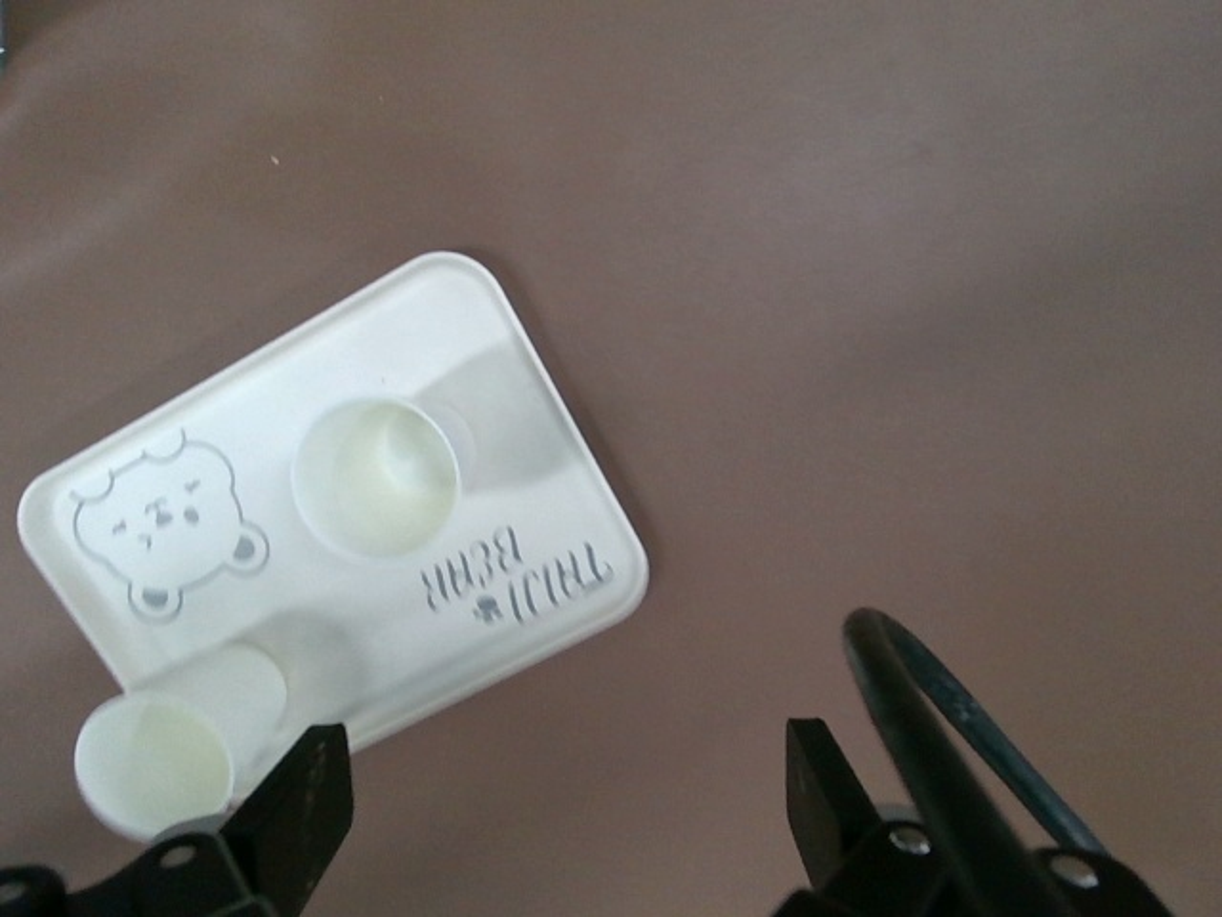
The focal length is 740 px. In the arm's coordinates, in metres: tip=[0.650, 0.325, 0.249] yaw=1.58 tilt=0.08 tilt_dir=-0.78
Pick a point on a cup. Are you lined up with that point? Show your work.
Cup: pixel (167, 749)
Spot straight below the gripper: (616, 494)
Error right in the image ~ -0.216 m
Error up in the image ~ -0.109 m
Image right, in the arm's axes = (cos(yaw), sin(yaw)) = (cos(1.58), sin(1.58)) = (-0.009, 1.000)
Image up, in the arm's axes = (-sin(yaw), cos(yaw)) = (-1.000, -0.009)
Move = error right * image right + error up * image up = -0.216 * (-0.009, 1.000) + (-0.109) * (-1.000, -0.009) = (0.111, -0.215) m
New position = tip + move = (0.650, 0.325) + (0.111, -0.215) = (0.761, 0.110) m
Length of the move = sqrt(0.111**2 + (-0.215)**2) = 0.242 m
Lined up (within 0.02 m)? 0.242 >= 0.02, so no
